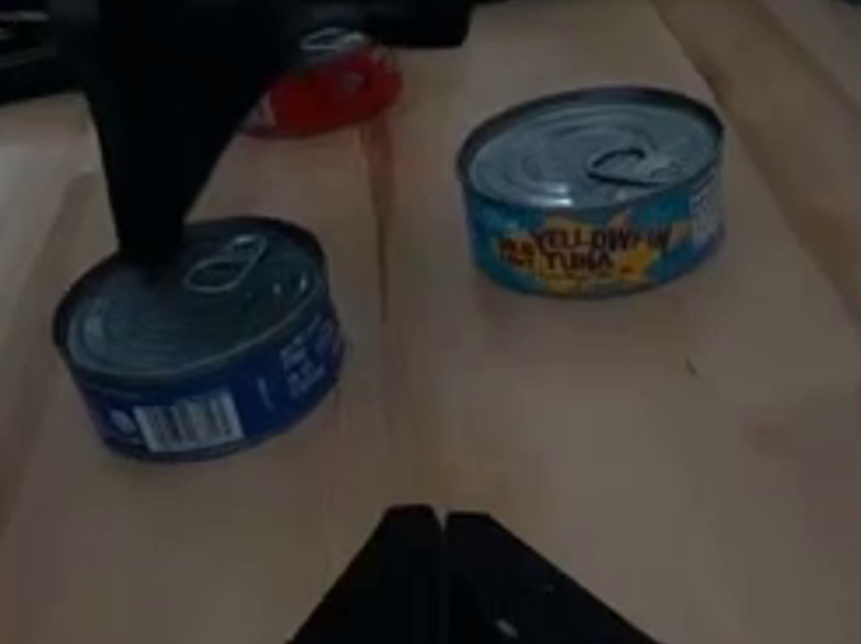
The blue-labelled tin located at [197, 344] — depth?
31.9 cm
The red can — depth?
48.6 cm
For the blue-labelled tin located at [197, 344], is its width over 4 cm? (yes/no)
yes
Measure the straight-line distance from the red can located at [344, 85] to the blue-labelled tin located at [197, 344].
20.6 cm
